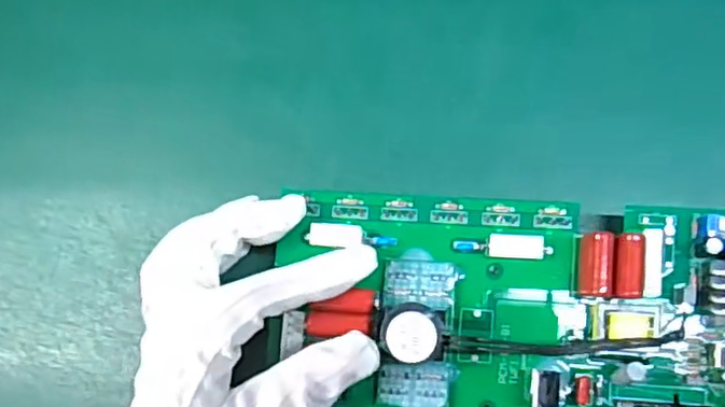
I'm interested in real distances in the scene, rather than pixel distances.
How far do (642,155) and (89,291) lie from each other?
0.957ft

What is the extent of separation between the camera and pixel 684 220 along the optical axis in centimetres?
28.5

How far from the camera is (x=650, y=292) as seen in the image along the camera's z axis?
28.1 centimetres

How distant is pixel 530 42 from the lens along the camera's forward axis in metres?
0.34

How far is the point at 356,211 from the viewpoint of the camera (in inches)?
12.16

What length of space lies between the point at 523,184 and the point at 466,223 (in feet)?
0.17

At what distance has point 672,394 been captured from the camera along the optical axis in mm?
274

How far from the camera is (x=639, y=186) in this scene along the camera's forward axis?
0.33 m

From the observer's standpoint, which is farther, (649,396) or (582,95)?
(582,95)

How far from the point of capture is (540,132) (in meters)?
0.34

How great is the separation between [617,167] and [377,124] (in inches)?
4.83

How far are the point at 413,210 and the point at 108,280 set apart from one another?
167 mm

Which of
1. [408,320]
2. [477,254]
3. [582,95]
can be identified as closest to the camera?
[408,320]

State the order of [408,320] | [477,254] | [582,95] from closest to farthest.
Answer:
[408,320] < [477,254] < [582,95]

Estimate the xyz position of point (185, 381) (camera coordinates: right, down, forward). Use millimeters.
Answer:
(-68, 70, 256)

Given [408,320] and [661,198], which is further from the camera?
[661,198]

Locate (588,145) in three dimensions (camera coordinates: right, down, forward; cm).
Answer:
(11.4, -2.8, 33.3)

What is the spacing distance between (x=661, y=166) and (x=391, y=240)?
0.466 feet

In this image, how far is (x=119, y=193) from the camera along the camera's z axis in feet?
1.19

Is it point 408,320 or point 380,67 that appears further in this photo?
point 380,67

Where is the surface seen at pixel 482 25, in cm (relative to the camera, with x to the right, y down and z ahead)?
(6.1, -8.8, 34.2)

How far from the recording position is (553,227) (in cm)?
29.4

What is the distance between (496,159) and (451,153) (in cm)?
2.3
